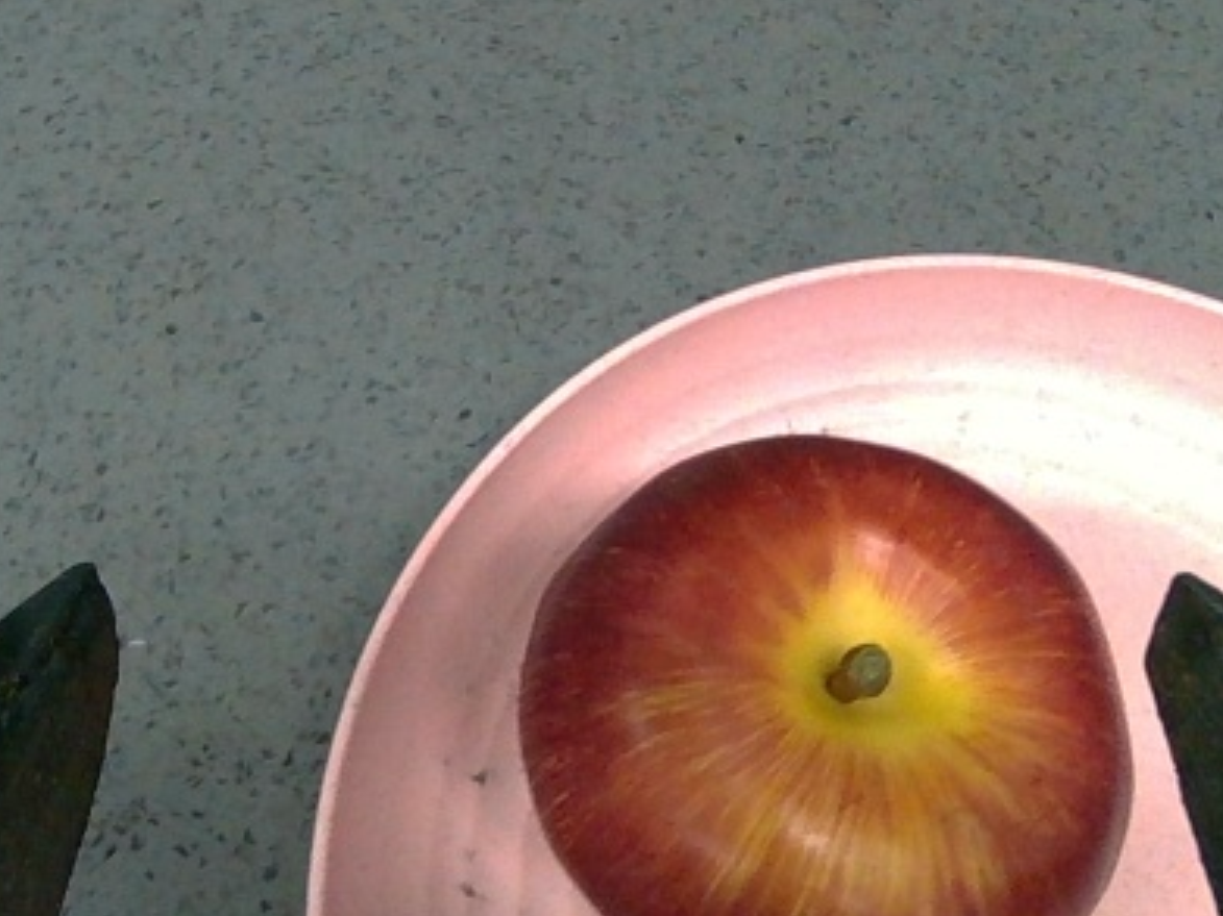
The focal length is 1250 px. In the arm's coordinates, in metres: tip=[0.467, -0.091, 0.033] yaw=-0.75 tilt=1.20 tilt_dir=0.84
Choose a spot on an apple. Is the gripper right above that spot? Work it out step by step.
Apple: at (827, 739)
Going straight down, the gripper lands at: (601, 851)
Error right in the image ≈ 0.026 m
Error up in the image ≈ 0.008 m
Image right, in the arm's axes = (cos(yaw), sin(yaw)) = (cos(-0.75), sin(-0.75)) = (0.732, -0.682)
Image up, in the arm's axes = (-sin(yaw), cos(yaw)) = (0.682, 0.732)
Move = error right × image right + error up × image up = 0.026 × (0.732, -0.682) + 0.008 × (0.682, 0.732) = (0.024, -0.012) m
Target = tip + move = (0.467, -0.091) + (0.024, -0.012) = (0.491, -0.103) m
Length of the move = √(0.024² + (-0.012)²) = 0.027 m
Lined up (within 0.02 m)? 0.027 ≥ 0.02, so no
